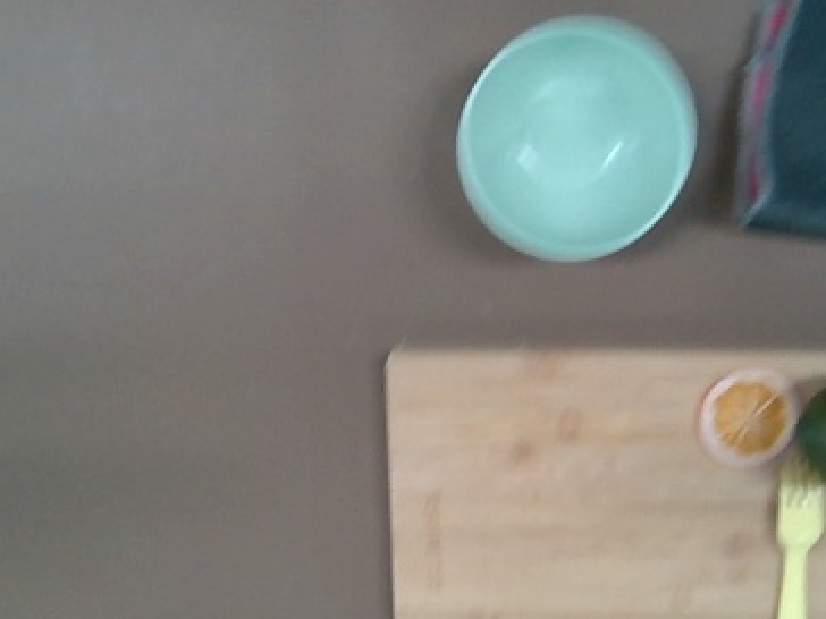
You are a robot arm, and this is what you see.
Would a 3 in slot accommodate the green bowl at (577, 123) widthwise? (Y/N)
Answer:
N.
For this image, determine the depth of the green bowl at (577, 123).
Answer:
About 19.3 in.
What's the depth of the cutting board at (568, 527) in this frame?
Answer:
About 21.3 in.
